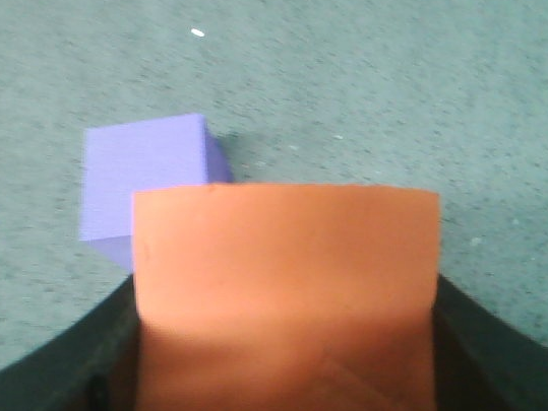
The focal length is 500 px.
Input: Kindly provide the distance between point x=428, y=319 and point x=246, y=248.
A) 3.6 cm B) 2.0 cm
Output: A)
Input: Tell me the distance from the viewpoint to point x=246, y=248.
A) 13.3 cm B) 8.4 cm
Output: B)
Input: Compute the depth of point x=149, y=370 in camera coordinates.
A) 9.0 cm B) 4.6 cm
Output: A)
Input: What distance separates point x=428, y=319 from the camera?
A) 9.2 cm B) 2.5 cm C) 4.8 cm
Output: A)
